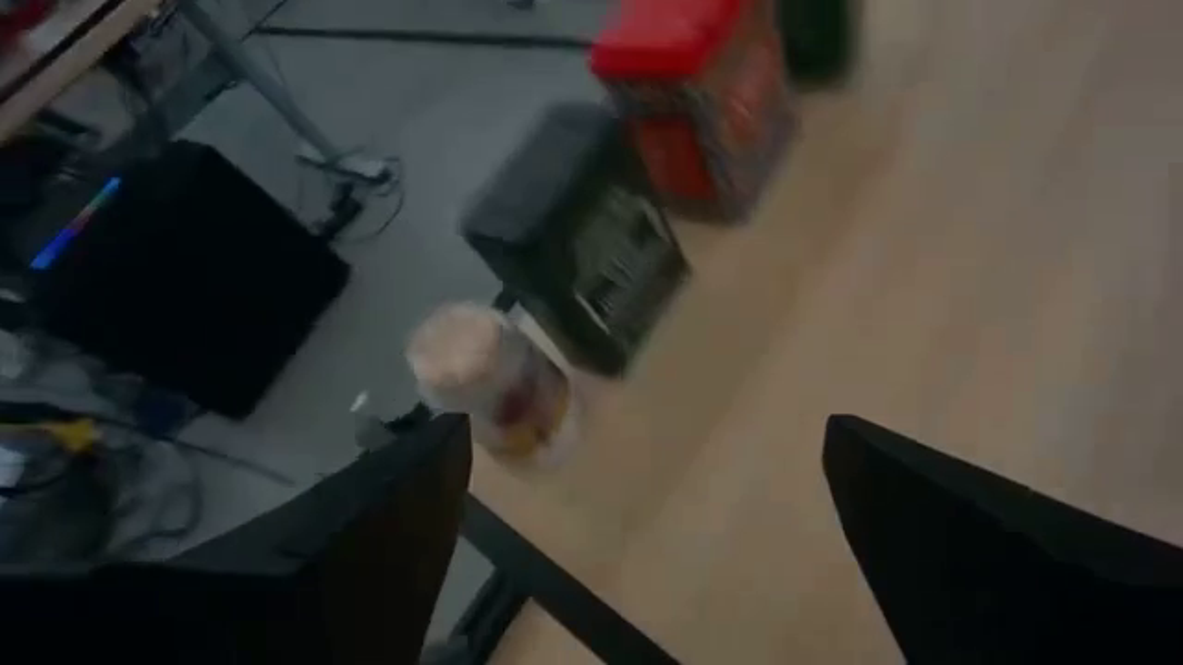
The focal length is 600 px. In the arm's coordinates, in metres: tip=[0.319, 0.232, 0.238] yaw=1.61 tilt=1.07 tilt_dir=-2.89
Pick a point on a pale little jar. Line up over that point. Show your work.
Pale little jar: pixel (485, 377)
Going straight down, the gripper lands at: (743, 581)
Gap right in the picture ≈ -0.060 m
Gap up in the picture ≈ 0.052 m
Picture right, in the arm's axes = (cos(yaw), sin(yaw)) = (cos(1.61), sin(1.61)) = (-0.039, 0.999)
Picture up, in the arm's axes = (-sin(yaw), cos(yaw)) = (-0.999, -0.039)
Move = gap right × picture right + gap up × picture up = -0.060 × (-0.039, 0.999) + 0.052 × (-0.999, -0.039) = (-0.050, -0.062) m
Goal = tip + move = (0.319, 0.232) + (-0.050, -0.062) = (0.269, 0.170) m
Length of the move = √((-0.050)² + (-0.062)²) = 0.080 m
Lined up before the move (within 0.02 m)? 0.080 ≥ 0.02, so no
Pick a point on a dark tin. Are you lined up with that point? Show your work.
Dark tin: pixel (583, 241)
Going straight down, the gripper lands at: (743, 581)
Gap right in the picture ≈ -0.024 m
Gap up in the picture ≈ 0.087 m
Picture right, in the arm's axes = (cos(yaw), sin(yaw)) = (cos(1.61), sin(1.61)) = (-0.039, 0.999)
Picture up, in the arm's axes = (-sin(yaw), cos(yaw)) = (-0.999, -0.039)
Move = gap right × picture right + gap up × picture up = -0.024 × (-0.039, 0.999) + 0.087 × (-0.999, -0.039) = (-0.086, -0.027) m
Goal = tip + move = (0.319, 0.232) + (-0.086, -0.027) = (0.233, 0.205) m
Length of the move = √((-0.086)² + (-0.027)²) = 0.090 m
Lined up (within 0.02 m)? 0.090 ≥ 0.02, so no
